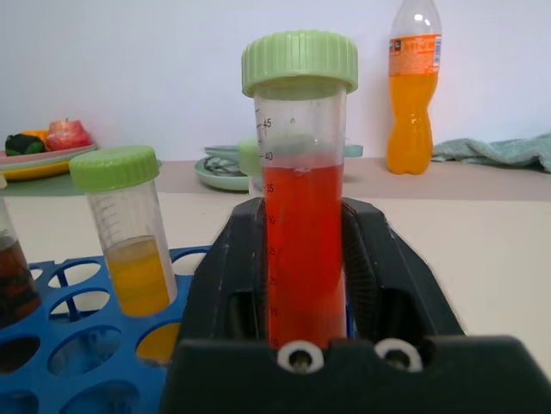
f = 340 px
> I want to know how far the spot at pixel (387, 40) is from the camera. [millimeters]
about 508 millimeters
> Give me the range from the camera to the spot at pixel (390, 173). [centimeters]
about 49 centimeters
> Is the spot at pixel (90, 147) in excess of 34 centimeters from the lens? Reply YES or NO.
YES
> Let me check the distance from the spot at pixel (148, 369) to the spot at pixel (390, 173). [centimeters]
about 44 centimeters
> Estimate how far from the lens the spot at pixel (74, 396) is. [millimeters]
about 111 millimeters
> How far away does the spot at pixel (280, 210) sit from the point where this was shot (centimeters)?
about 10 centimeters
